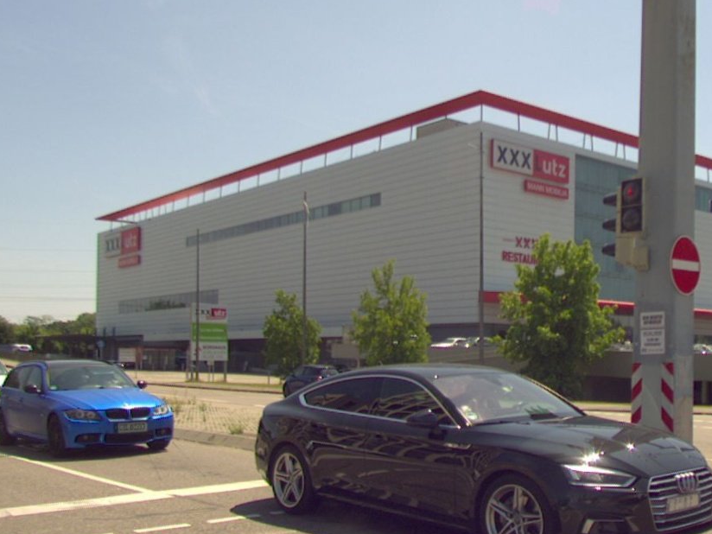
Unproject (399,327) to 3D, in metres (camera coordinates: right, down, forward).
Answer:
(2.58, 3.36, 49.39)

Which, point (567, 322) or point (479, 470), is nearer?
point (479, 470)

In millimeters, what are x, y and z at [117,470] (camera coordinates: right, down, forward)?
(-3197, 2687, 11822)

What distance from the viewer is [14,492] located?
389 inches

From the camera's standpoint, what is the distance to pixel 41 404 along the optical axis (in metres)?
13.8

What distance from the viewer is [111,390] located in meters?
14.5

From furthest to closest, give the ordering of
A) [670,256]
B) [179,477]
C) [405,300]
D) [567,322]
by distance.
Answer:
1. [405,300]
2. [567,322]
3. [179,477]
4. [670,256]

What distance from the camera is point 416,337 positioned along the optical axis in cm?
5249

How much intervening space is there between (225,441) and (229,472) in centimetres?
333

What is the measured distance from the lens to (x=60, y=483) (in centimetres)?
1069

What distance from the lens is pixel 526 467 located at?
18.8 feet

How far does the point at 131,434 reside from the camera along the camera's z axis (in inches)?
540

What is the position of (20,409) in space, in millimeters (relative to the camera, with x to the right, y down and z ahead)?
(-5366, 2255, 14355)

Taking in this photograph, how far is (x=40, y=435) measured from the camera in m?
13.7

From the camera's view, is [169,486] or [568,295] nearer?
[169,486]

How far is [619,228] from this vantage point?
9119 millimetres

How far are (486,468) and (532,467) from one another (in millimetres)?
487

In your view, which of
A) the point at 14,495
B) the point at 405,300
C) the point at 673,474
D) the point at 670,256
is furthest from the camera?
the point at 405,300

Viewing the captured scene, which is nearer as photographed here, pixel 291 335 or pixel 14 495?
pixel 14 495

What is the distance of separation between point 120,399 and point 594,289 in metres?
29.0

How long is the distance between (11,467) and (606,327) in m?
30.8

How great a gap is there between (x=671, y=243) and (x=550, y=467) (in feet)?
11.1

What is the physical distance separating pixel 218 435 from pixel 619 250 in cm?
864
